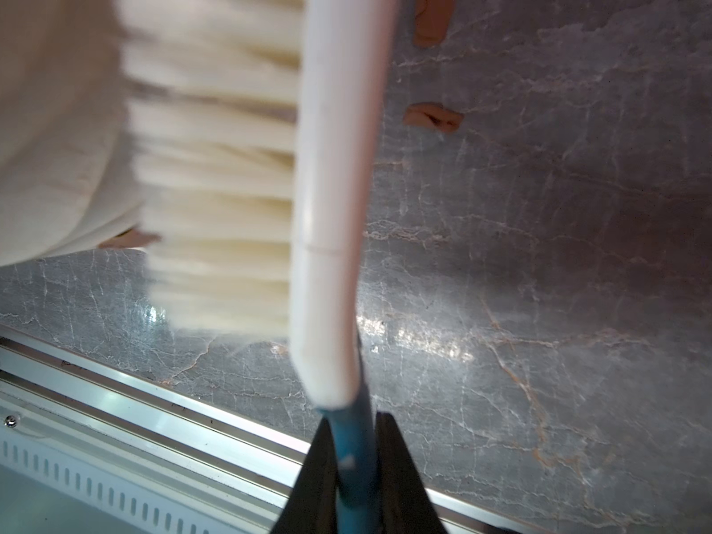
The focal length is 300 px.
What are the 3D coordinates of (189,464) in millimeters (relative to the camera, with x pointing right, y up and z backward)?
(-129, -143, -233)

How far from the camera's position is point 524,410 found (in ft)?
0.597

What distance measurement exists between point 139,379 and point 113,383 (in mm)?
27

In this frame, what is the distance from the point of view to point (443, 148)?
0.165 meters

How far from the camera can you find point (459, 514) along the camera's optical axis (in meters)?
0.206

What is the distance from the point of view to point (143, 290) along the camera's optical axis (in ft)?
0.704

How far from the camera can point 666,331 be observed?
0.530 feet

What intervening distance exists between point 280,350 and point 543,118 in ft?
0.655

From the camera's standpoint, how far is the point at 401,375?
192mm

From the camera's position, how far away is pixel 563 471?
0.605 ft

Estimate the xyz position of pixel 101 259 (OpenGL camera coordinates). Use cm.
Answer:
(-18.5, 0.5, -21.6)

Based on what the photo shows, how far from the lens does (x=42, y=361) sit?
245mm

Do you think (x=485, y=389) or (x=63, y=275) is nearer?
(x=485, y=389)

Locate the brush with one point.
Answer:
(334, 185)

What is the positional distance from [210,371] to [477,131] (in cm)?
22.6

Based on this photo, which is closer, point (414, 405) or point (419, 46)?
point (419, 46)

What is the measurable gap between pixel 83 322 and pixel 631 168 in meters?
0.367

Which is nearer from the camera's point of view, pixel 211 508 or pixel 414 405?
pixel 414 405
